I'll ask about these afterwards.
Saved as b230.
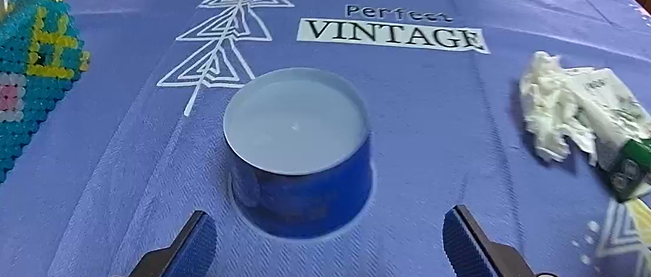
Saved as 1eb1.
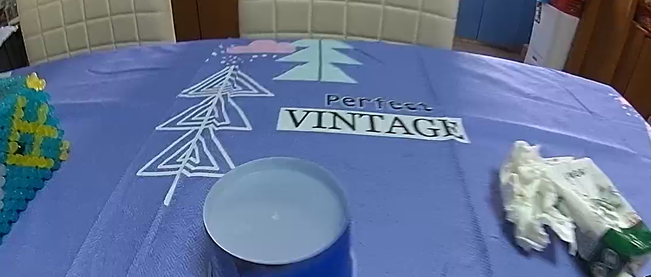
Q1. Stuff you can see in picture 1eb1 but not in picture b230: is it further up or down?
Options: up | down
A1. up

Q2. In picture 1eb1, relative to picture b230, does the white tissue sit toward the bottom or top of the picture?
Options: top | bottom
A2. bottom

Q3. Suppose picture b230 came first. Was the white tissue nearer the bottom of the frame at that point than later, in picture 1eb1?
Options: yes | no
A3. no

